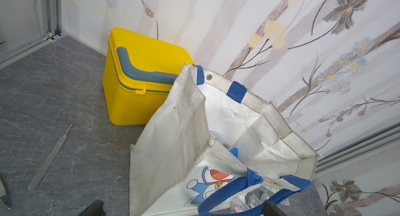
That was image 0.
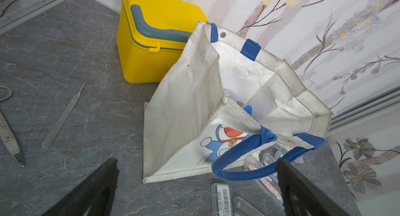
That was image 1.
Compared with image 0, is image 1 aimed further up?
No.
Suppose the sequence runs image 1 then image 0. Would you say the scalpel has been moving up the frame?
No.
